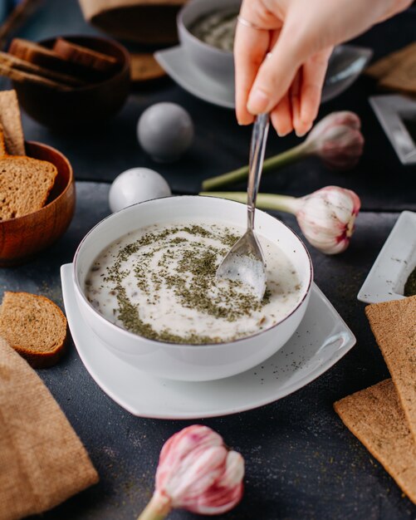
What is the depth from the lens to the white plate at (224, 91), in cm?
91.9
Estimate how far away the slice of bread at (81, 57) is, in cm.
83.8
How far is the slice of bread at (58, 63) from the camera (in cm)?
82.8
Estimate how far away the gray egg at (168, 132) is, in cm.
83.6
